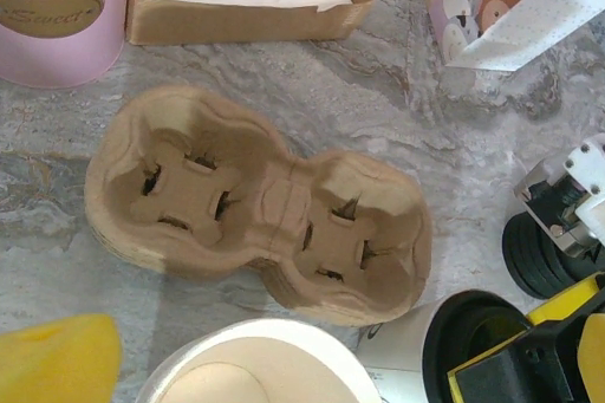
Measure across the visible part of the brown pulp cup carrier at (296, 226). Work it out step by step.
Actual size ≈ 21.1 cm
Endpoints: (99, 148), (425, 278)
Size in pixels = √((425 − 99)² + (278 − 148)²) = 351 px
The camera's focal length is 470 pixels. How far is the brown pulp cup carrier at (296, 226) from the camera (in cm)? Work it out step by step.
Depth = focal length × actual size ÷ size in pixels = 470 × 21.1 ÷ 351 = 28.3 cm
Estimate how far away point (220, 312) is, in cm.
32.5
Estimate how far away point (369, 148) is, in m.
0.432
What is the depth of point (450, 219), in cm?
44.5
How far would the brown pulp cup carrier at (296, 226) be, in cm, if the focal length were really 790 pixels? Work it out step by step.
Depth = focal length × actual size ÷ size in pixels = 790 × 21.1 ÷ 351 = 47.5 cm
